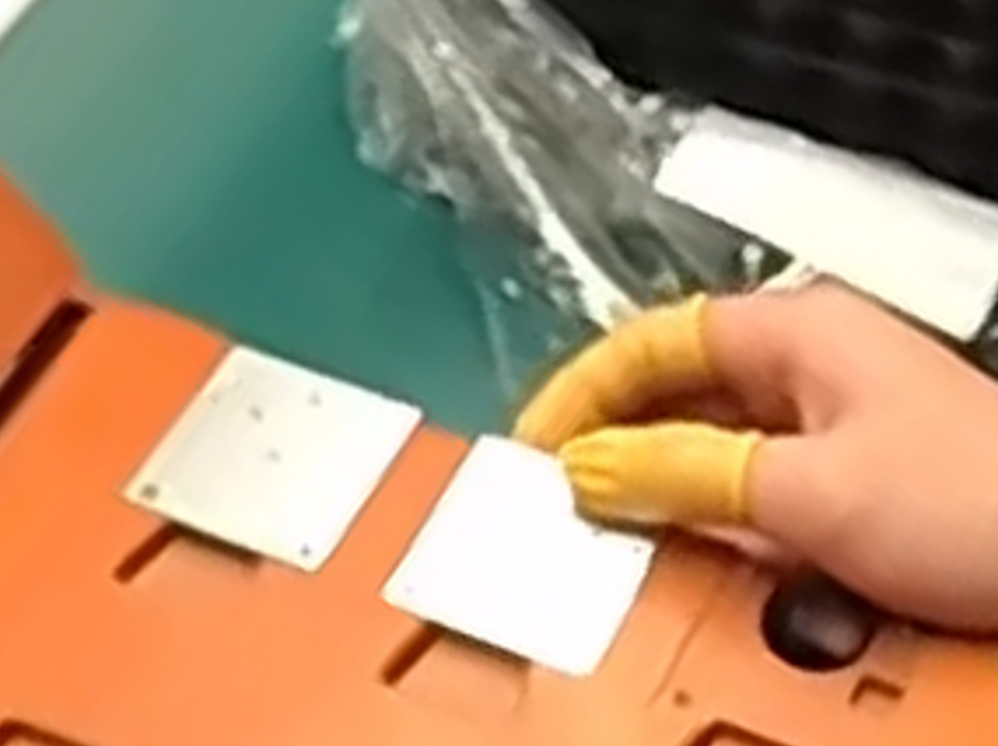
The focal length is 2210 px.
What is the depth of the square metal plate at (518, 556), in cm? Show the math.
Edge pixels: (428, 513), (628, 613)
Actual size ≈ 4.6 cm
Apparent size = √((628 - 428)² + (613 - 513)²) = 224 px
Depth = focal length · actual size / apparent size = 2210 · 4.6 / 224 = 45.4 cm
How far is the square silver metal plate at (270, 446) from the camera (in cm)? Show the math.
Edge pixels: (177, 416), (369, 499)
Actual size ≈ 4.4 cm
Apparent size = √((369 - 177)² + (499 - 416)²) = 209 px
Depth = focal length · actual size / apparent size = 2210 · 4.4 / 209 = 46.5 cm
